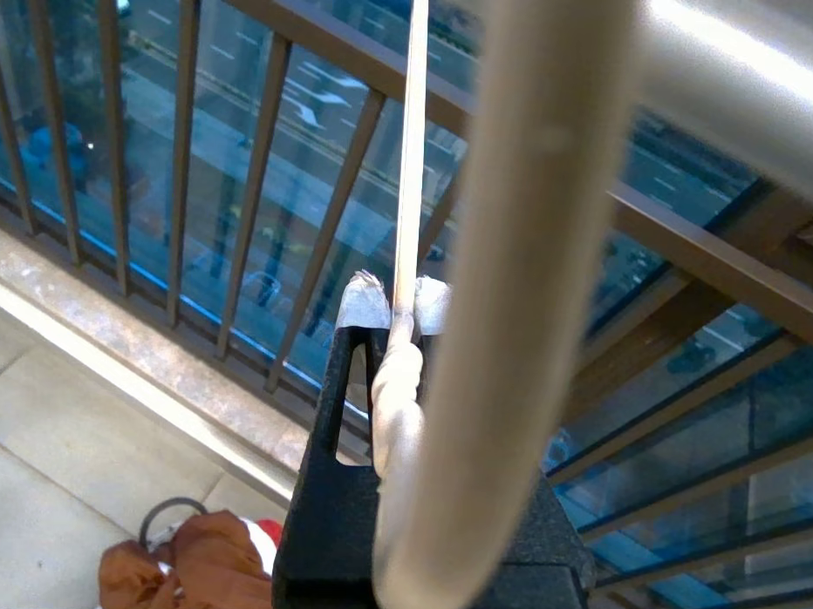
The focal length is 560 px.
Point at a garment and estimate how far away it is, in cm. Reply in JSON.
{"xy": [201, 576], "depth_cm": 86.3}
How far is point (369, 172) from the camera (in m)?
0.719
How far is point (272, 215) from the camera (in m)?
0.878
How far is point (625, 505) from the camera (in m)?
0.941
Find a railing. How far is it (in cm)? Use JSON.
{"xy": [740, 384], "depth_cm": 66.3}
